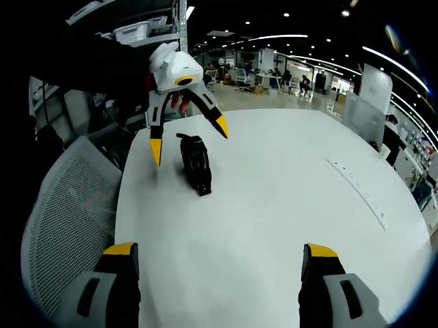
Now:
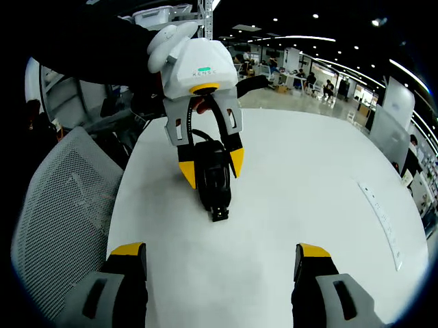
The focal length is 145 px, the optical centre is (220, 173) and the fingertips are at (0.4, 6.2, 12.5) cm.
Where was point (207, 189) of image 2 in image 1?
[192, 171]
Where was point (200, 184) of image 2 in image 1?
[186, 167]
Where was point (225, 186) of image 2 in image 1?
[205, 167]
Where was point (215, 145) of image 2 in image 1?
[194, 138]
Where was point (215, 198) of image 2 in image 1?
[199, 176]
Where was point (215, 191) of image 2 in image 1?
[199, 170]
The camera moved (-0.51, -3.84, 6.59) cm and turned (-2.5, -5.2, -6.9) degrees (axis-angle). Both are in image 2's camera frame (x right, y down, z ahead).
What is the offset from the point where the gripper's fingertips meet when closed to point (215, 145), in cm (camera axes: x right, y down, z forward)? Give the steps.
In image 1: (194, 138)
Lens distortion: small
With the camera's turn undone = (194, 138) rotated by (2.5, 5.2, 6.9) degrees = (212, 130)
Disparity in y = 130 - 145 = -15 px
Pixels from centre = 130 - 173 = -43 px
Depth = (focal length · move down - pixels from centre · move ahead) / disparity = (145 · (-3.84) - (-43) · 6.59) / (-15) = (-556.8 - (-283.37)) / (-15) = -273.43 / (-15) = 18.2 cm
Right of the camera = (x - centre x) · depth / focal length = (215 - 220) · 18.2 / 145 = -0.6 cm
Down from the camera = (y - centre y) · depth / focal length = (145 - 173) · 18.2 / 145 = -3.5 cm
Offset = (right, down, depth) - fingertips = (-0.6, -3.5, 18.2) - (0.4, 6.2, 12.5) = (-1.0, -9.7, 5.7) cm
If I closed now, would that point be between the fingertips? no
